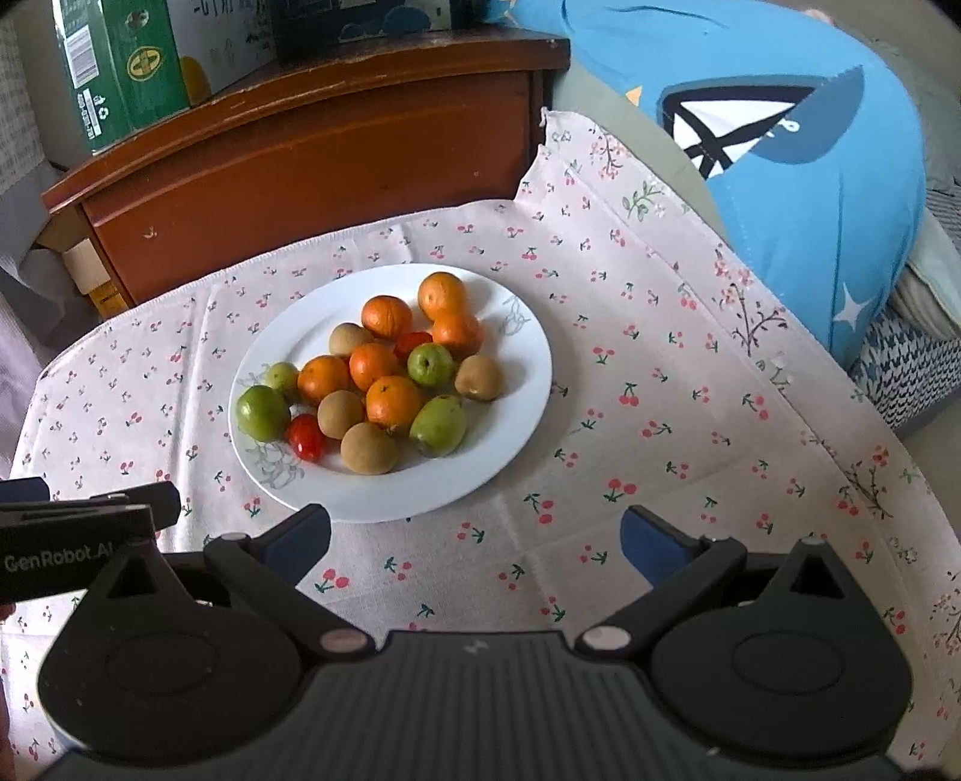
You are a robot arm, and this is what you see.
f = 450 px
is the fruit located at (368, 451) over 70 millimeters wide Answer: no
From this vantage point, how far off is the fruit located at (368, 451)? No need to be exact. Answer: approximately 0.22 meters
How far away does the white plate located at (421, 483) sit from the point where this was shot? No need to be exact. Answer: approximately 0.22 meters
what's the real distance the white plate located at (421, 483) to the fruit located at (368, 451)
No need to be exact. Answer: approximately 0.03 meters
